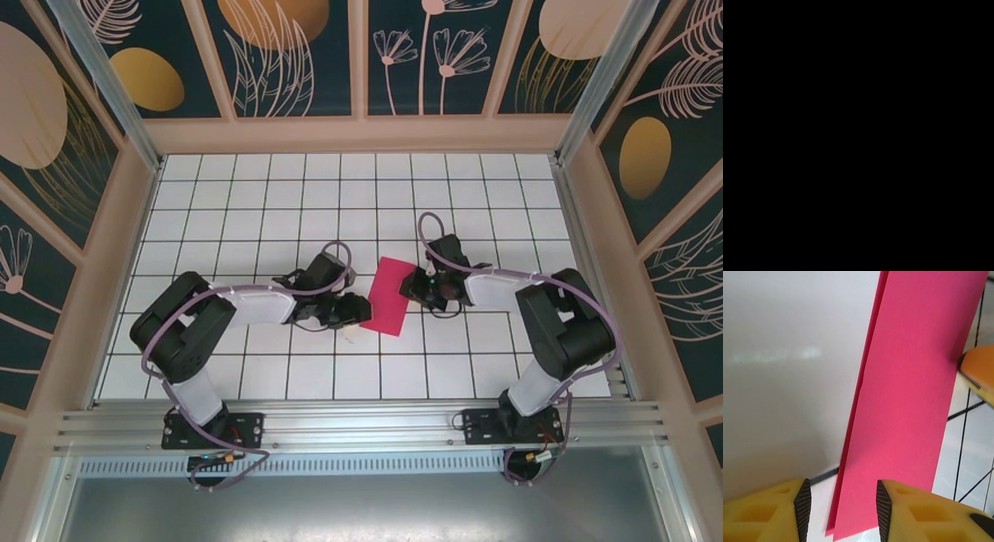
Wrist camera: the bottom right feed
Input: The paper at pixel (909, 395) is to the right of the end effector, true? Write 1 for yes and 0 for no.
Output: 1
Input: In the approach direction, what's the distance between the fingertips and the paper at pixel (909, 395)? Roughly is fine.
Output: about 2 in
